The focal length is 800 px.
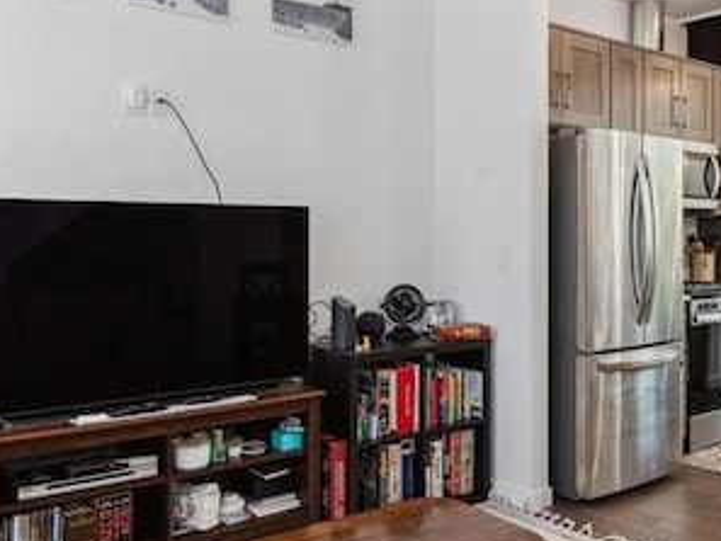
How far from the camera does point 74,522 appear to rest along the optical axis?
2.91 meters

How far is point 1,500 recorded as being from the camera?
111 inches

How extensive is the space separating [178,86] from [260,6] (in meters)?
0.56

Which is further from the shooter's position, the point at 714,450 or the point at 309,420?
the point at 714,450

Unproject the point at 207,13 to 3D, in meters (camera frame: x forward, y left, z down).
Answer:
(3.50, 0.63, -1.09)

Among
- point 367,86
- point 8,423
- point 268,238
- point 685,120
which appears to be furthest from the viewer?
point 685,120

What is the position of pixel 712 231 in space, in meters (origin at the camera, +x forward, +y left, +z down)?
(5.56, -2.59, -0.29)

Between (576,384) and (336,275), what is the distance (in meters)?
1.27

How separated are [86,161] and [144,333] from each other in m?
0.73

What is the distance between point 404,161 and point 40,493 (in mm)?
2197

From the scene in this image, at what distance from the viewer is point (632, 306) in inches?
152

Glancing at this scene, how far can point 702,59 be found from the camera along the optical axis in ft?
17.6

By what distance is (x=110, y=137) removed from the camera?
10.9 feet

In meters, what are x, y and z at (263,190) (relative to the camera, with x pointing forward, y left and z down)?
(3.66, 0.41, -0.36)

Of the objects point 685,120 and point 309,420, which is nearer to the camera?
point 309,420

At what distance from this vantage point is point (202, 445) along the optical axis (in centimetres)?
310

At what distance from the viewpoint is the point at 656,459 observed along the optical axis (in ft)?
12.9

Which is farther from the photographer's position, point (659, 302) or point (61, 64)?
point (659, 302)

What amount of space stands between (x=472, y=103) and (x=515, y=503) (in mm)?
1957

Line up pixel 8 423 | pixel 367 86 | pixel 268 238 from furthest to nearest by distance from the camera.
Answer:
pixel 367 86
pixel 268 238
pixel 8 423

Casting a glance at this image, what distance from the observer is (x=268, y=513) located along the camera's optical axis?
326cm

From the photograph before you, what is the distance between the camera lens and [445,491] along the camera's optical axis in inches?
147

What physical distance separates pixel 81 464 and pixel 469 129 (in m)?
2.27
